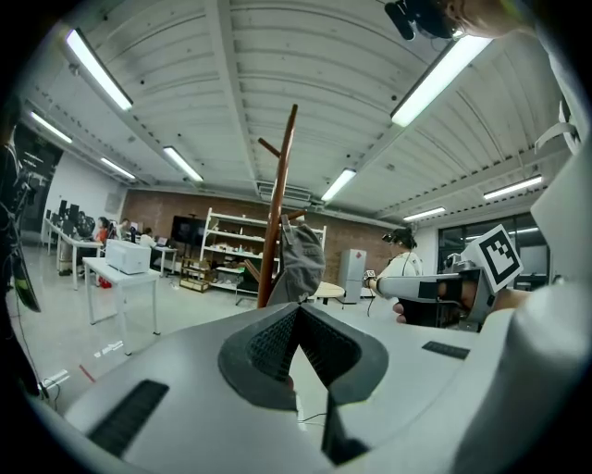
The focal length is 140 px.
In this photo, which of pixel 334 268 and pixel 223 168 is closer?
pixel 223 168

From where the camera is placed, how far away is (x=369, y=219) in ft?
12.974

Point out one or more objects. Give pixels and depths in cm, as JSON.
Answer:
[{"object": "stand", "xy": [277, 212], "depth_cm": 36.5}, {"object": "cap", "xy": [302, 263], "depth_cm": 30.0}]

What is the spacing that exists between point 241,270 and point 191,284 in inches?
48.90

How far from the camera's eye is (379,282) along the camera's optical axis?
6.44 inches

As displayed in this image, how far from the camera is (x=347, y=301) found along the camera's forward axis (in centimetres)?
334.9

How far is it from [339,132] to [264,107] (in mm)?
1017

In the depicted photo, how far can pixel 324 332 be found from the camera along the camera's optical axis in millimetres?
78

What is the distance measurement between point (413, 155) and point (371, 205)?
2.167m

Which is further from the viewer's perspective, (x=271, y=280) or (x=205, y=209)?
(x=205, y=209)

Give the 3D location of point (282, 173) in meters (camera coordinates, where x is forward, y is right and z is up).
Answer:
(0.383, -0.041, 0.180)

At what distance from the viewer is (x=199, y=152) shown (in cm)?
213.6

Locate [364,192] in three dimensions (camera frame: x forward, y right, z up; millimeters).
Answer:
(3006, 1593, 1024)

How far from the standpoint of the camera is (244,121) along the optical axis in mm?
1475

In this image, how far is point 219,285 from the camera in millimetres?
2976

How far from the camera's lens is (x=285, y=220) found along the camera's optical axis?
36.0 cm

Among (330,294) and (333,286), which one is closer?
(330,294)

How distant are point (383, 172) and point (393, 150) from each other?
0.600 meters
